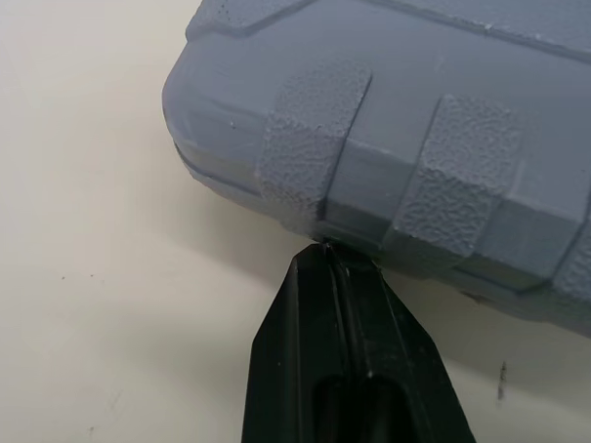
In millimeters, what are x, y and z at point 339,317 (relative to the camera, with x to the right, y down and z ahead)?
(7, 16, 65)

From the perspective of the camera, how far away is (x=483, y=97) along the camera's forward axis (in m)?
0.062

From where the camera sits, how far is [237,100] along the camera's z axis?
0.067 meters

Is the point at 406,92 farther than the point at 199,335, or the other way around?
the point at 199,335

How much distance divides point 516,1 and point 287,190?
5.1cm

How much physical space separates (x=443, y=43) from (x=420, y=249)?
35 mm

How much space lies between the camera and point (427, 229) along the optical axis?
0.061m

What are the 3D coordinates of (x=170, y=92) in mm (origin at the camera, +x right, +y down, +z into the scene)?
(-23, -24, 71)

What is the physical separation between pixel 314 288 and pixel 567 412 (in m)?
0.065

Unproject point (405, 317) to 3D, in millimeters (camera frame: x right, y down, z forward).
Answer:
(19, 17, 67)

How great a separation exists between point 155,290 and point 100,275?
1.6cm

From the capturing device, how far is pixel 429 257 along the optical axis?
0.065 m

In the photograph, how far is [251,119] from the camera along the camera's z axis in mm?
66

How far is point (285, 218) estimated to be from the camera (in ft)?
0.251

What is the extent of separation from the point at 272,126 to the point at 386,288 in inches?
1.38

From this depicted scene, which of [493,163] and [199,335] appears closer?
[493,163]

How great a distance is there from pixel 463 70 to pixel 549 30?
0.054 ft

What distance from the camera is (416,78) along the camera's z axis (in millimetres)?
64

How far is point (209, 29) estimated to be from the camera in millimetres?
71

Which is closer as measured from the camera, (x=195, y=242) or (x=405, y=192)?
(x=405, y=192)

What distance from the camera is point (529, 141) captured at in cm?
5.9
